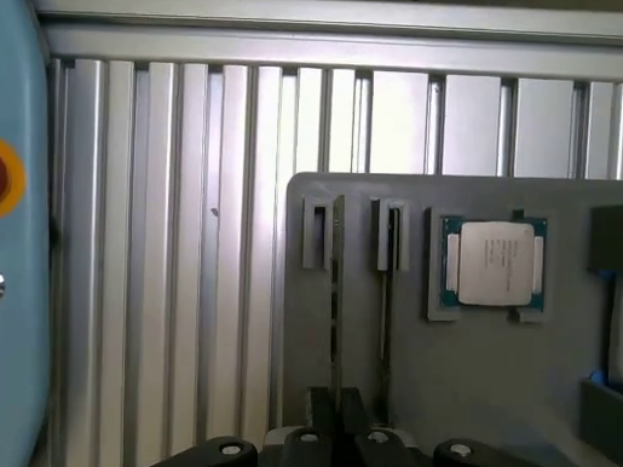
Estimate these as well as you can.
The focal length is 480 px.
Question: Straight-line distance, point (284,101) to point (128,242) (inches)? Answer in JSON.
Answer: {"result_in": 4.6}

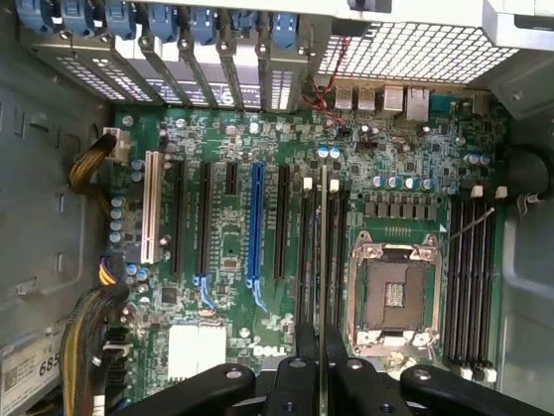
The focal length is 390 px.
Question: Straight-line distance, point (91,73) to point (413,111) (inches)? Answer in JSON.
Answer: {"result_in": 8.7}

